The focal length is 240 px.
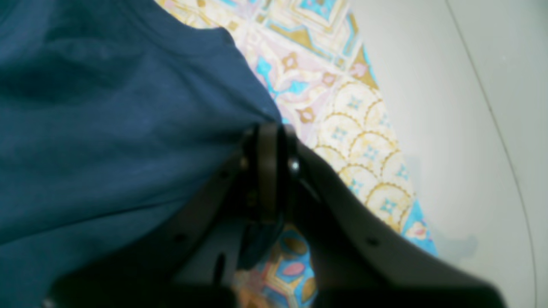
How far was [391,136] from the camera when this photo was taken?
0.18 m

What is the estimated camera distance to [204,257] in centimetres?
6.1

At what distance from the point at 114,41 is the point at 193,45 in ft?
0.17

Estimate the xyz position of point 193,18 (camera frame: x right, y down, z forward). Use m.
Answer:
(-0.064, -0.109, 0.187)

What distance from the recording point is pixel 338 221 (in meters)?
0.06

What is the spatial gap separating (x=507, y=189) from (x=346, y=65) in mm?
158

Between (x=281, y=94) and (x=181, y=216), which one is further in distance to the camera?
(x=281, y=94)

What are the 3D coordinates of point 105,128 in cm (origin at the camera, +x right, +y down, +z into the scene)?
(-10.8, -1.6, 15.1)

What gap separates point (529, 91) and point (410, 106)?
0.10 metres

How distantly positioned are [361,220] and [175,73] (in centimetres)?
14.6

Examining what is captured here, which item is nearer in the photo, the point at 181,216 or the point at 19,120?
the point at 181,216

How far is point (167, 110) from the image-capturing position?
15.2cm

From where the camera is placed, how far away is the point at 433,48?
0.624 ft

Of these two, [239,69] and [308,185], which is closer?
[308,185]

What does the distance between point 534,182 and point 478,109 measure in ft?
0.23

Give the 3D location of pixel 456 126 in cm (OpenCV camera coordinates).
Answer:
(14.4, -2.2, 18.3)

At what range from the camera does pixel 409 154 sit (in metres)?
0.18

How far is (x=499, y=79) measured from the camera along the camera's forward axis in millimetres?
188

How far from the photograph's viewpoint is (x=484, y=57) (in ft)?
0.62

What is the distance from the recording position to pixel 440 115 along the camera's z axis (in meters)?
0.18

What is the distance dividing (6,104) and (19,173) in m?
0.04
